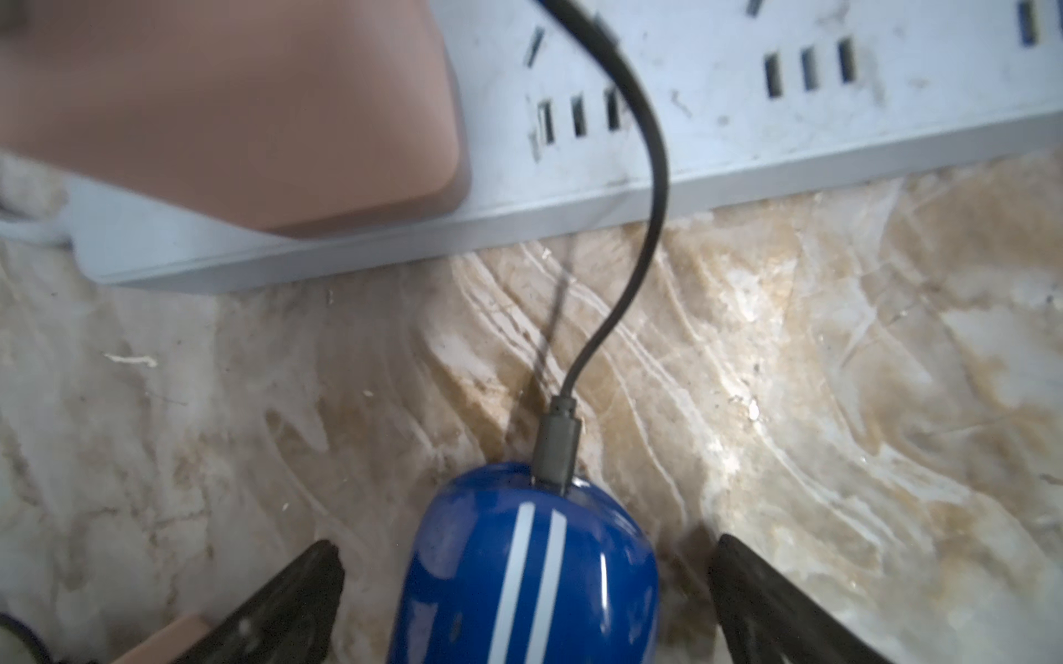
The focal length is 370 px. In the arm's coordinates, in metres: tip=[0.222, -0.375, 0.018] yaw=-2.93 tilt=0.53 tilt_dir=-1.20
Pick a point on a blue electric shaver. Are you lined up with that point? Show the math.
Blue electric shaver: at (529, 574)
Where the gripper would land: (525, 556)
Error right in the picture ≈ 0.003 m
Error up in the picture ≈ 0.010 m, ignoring height (the point only appears below the landing spot because of the viewpoint)
Picture right, in the arm's axes = (cos(yaw), sin(yaw)) = (cos(-2.93), sin(-2.93)) = (-0.978, -0.210)
Picture up, in the arm's axes = (-sin(yaw), cos(yaw)) = (0.210, -0.978)
Move = error right × picture right + error up × picture up = 0.003 × (-0.978, -0.210) + 0.010 × (0.210, -0.978) = (-0.001, -0.010) m
Target = tip + move = (0.222, -0.375) + (-0.001, -0.010) = (0.221, -0.385) m
Length of the move = √((-0.001)² + (-0.010)²) = 0.010 m
Lined up (within 0.02 m)? 0.010 < 0.02, so yes
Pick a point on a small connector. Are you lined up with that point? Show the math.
Small connector: at (555, 449)
Where the gripper would land: (525, 556)
Error right in the picture ≈ 0.008 m
Error up in the picture ≈ 0.029 m
Picture right, in the arm's axes = (cos(yaw), sin(yaw)) = (cos(-2.93), sin(-2.93)) = (-0.978, -0.210)
Picture up, in the arm's axes = (-sin(yaw), cos(yaw)) = (0.210, -0.978)
Move = error right × picture right + error up × picture up = 0.008 × (-0.978, -0.210) + 0.029 × (0.210, -0.978) = (-0.002, -0.030) m
Target = tip + move = (0.222, -0.375) + (-0.002, -0.030) = (0.220, -0.405) m
Length of the move = √((-0.002)² + (-0.030)²) = 0.030 m
Lined up (within 0.02 m)? 0.030 ≥ 0.02, so no
